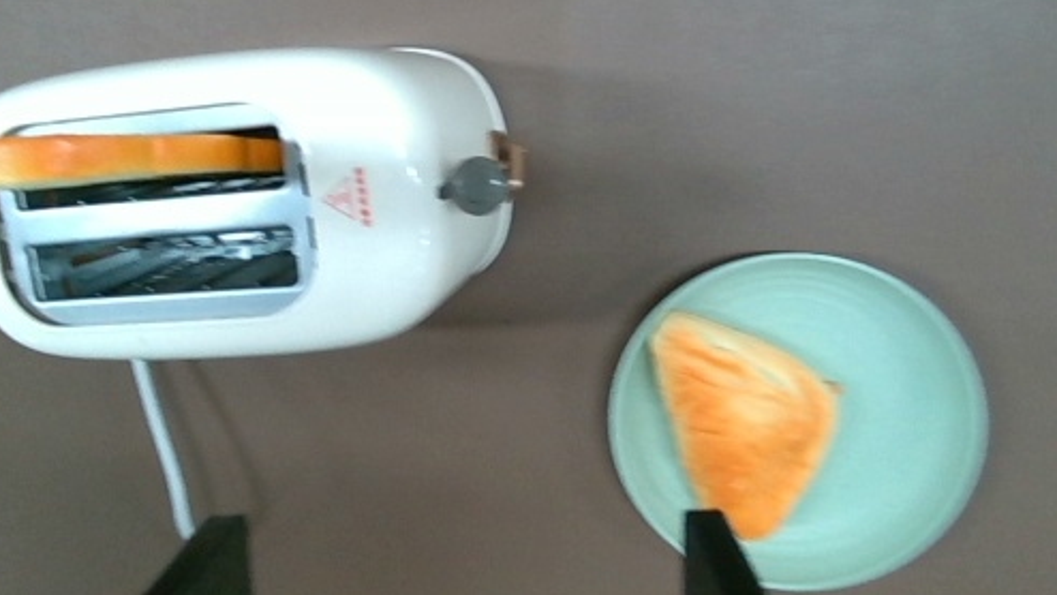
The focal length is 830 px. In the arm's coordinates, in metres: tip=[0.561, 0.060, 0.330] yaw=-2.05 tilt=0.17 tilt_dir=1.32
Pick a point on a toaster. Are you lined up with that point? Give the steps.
Toaster: pixel (388, 272)
Going straight down, the gripper lands at: (607, 226)
Offset right in the image ≈ -0.077 m
Offset up in the image ≈ 0.006 m (as if seen from straight overhead; perspective puts the point's pixel below the landing spot)
Image right, in the arm's axes = (cos(yaw), sin(yaw)) = (cos(-2.05), sin(-2.05)) = (-0.461, -0.887)
Image up, in the arm's axes = (-sin(yaw), cos(yaw)) = (0.887, -0.461)
Move = offset right × image right + offset up × image up = -0.077 × (-0.461, -0.887) + 0.006 × (0.887, -0.461) = (0.041, 0.066) m
New position = tip + move = (0.561, 0.060) + (0.041, 0.066) = (0.602, 0.126) m
Length of the move = √(0.041² + 0.066²) = 0.078 m
Lined up (within 0.02 m)? 0.078 ≥ 0.02, so no
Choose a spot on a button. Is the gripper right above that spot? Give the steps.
Button: pixel (471, 185)
Going straight down, the gripper lands at: (607, 226)
Offset right in the image ≈ -0.046 m
Offset up in the image ≈ 0.040 m
Image right, in the arm's axes = (cos(yaw), sin(yaw)) = (cos(-2.05), sin(-2.05)) = (-0.461, -0.887)
Image up, in the arm's axes = (-sin(yaw), cos(yaw)) = (0.887, -0.461)
Move = offset right × image right + offset up × image up = -0.046 × (-0.461, -0.887) + 0.040 × (0.887, -0.461) = (0.057, 0.022) m
New position = tip + move = (0.561, 0.060) + (0.057, 0.022) = (0.618, 0.082) m
Length of the move = √(0.057² + 0.022²) = 0.061 m
Lined up (within 0.02 m)? 0.061 ≥ 0.02, so no
